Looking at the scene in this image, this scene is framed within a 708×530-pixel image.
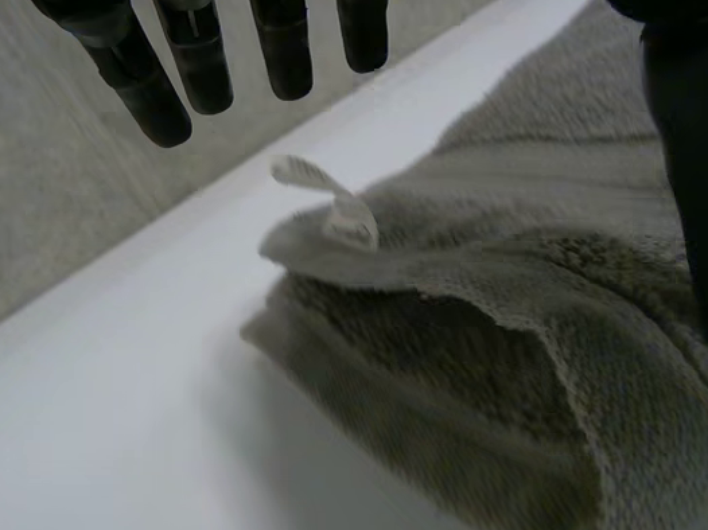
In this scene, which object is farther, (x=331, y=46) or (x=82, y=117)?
(x=331, y=46)

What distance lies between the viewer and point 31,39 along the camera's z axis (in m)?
0.526

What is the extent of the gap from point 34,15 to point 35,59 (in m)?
0.042

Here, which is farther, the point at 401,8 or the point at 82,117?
the point at 401,8

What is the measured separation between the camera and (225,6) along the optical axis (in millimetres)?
618

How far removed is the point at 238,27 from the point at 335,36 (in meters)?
0.133

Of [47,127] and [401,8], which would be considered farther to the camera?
[401,8]

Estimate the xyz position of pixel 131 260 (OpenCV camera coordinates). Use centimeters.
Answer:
(-20.8, -0.4, 50.1)

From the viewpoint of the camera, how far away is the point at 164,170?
610 millimetres

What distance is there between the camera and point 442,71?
0.587 meters

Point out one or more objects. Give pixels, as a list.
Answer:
- white tag (349, 213)

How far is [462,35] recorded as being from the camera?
0.710 metres

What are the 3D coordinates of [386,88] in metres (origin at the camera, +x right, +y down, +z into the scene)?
(0.041, -0.217, 0.647)

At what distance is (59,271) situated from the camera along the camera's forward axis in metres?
0.566

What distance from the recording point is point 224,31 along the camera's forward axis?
62.2 cm

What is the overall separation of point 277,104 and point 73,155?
24.2 cm

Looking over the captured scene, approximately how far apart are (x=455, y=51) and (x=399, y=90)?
102 millimetres

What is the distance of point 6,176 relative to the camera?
531 millimetres
